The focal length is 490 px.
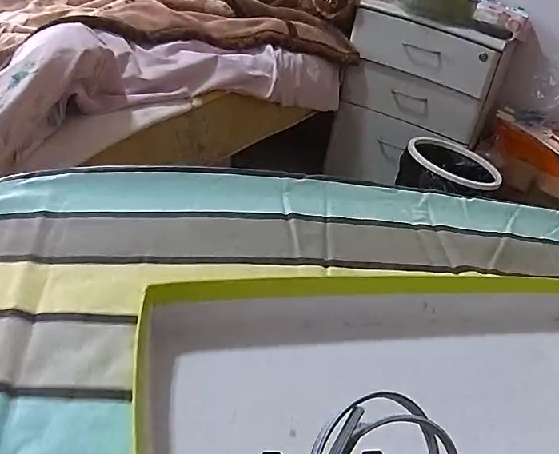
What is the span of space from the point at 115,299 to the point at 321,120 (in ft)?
4.160

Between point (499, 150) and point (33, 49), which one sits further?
point (499, 150)

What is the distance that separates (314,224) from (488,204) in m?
0.181

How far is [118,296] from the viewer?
26.9cm

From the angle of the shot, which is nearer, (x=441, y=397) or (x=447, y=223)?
(x=441, y=397)

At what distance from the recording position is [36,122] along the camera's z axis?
0.627 meters

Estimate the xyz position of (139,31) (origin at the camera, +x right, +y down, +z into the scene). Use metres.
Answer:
(-0.276, -0.397, 0.896)

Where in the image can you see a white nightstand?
[427,93]

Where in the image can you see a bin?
(451,173)

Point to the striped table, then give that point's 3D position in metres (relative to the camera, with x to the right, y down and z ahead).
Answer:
(11, 436), at (-0.123, 0.086, 0.182)

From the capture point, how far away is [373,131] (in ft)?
4.458

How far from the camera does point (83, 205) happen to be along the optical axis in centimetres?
34.2

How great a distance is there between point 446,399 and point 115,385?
167 mm

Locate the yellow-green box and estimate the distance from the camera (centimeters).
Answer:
(251,292), 24.8 centimeters

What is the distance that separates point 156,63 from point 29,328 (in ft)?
2.455

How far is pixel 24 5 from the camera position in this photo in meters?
1.575

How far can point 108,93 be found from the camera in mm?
787

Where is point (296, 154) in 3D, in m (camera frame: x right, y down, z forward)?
(0.050, -0.229, 1.538)

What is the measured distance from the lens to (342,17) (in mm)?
1247

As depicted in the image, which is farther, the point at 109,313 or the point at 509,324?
the point at 509,324

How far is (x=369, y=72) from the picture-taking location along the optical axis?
4.215 ft
